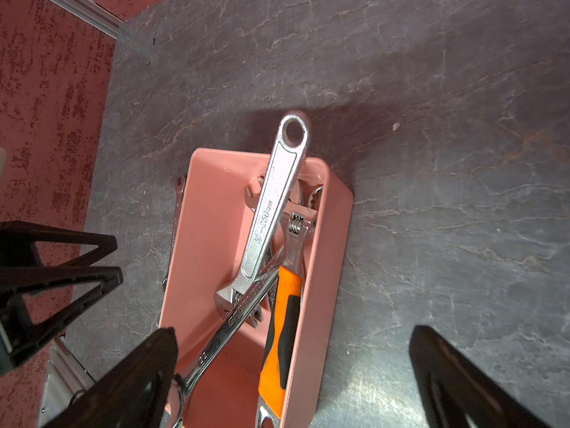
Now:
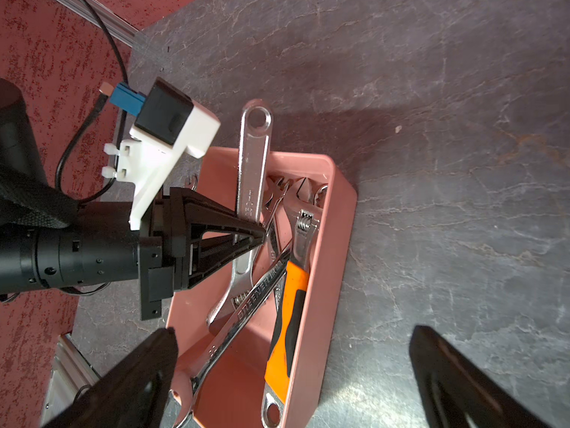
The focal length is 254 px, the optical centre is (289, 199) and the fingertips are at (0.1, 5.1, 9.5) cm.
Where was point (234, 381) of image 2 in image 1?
[226, 391]
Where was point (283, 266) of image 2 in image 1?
[275, 271]
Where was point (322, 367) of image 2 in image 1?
[319, 374]
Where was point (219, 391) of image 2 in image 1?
[211, 402]
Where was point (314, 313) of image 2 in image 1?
[311, 317]
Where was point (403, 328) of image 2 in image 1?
[402, 335]
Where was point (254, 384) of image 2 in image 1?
[248, 395]
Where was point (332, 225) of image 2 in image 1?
[327, 228]
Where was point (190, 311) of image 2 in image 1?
[183, 314]
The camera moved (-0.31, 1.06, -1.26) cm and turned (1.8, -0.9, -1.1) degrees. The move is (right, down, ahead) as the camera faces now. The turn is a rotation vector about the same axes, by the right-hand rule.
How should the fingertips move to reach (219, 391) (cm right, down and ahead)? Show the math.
Match in image 1: (211, 402)
Lens distortion: small
Without the rotation = (211, 402) rotated by (-1.8, 0.9, 1.1) degrees = (209, 413)
Parallax in y = 413 − 391 = 22 px
Pixels from centre = 413 − 199 = 214 px
Depth = (focal length × move down − pixels from centre × move ahead) ÷ parallax = (254 × 1.06 − 214 × (-1.26)) ÷ 22 = (269.24 − (-269.64)) ÷ 22 = 538.88 ÷ 22 = 24.5 cm
Right of the camera ≈ -6.7 cm
Down from the camera ≈ 17.3 cm
Offset = (right, down, depth) − fingertips = (-6.7, 17.3, 24.5) − (0.1, 5.1, 9.5) = (-6.8, 12.2, 15.0) cm
Between the fingers? no
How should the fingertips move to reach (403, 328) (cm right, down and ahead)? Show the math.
Match in image 1: (402, 335)
Lens distortion: small
Without the rotation = (402, 335) rotated by (-1.8, 0.9, 1.1) degrees = (406, 349)
Parallax in y = 349 − 328 = 21 px
Pixels from centre = 349 − 199 = 150 px
Depth = (focal length × move down − pixels from centre × move ahead) ÷ parallax = (254 × 1.06 − 150 × (-1.26)) ÷ 21 = (269.24 − (-189)) ÷ 21 = 458.24 ÷ 21 = 21.8 cm
Right of the camera ≈ 9.8 cm
Down from the camera ≈ 10.4 cm
Offset = (right, down, depth) − fingertips = (9.8, 10.4, 21.8) − (0.1, 5.1, 9.5) = (9.7, 5.3, 12.3) cm
Between the fingers? no
